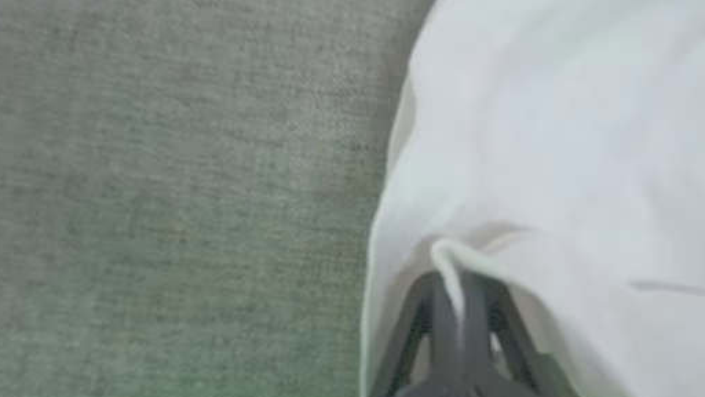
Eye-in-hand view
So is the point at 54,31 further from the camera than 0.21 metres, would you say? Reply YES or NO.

NO.

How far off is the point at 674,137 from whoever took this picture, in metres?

0.126 metres.

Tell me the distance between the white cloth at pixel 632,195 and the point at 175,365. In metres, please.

0.085 metres.

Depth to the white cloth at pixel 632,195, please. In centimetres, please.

12.3 centimetres.

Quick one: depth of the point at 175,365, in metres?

0.111 metres.

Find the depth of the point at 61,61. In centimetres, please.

12.1 centimetres.

